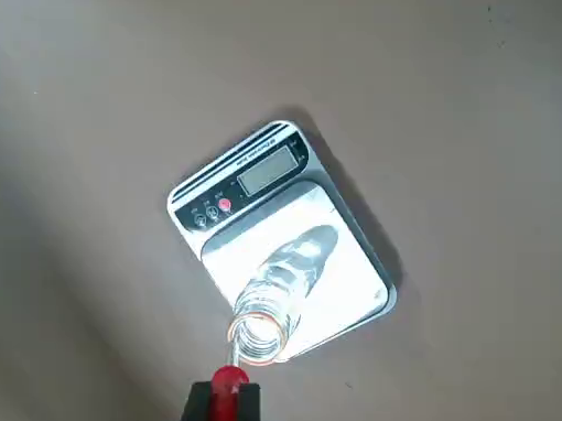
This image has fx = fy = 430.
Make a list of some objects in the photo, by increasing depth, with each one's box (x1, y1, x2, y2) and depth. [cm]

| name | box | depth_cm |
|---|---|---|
| clear glass vial | [228, 225, 338, 366] | 31.0 |
| silver digital scale | [167, 120, 397, 363] | 38.5 |

